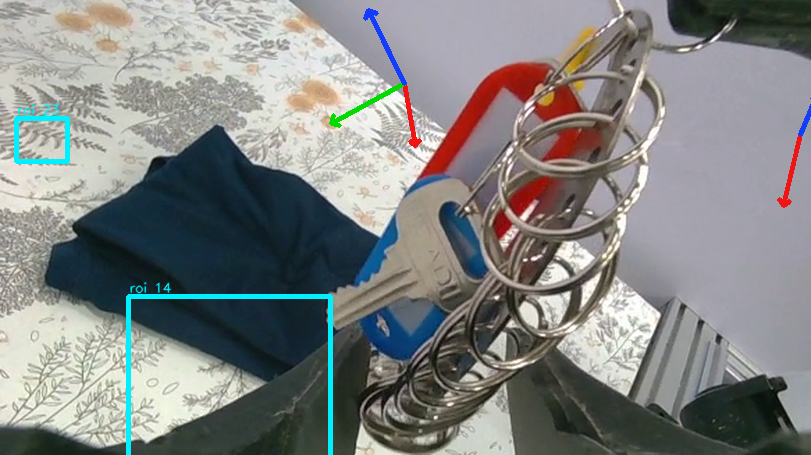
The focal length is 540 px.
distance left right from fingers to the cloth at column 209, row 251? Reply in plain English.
In the left-right direction, the cloth at column 209, row 251 is displaced from the claw by 16.5 cm left.
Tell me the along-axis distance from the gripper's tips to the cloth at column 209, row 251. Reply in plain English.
The cloth at column 209, row 251 lies ahead of the gripper tips, along the gripper axis, by 17.5 cm.
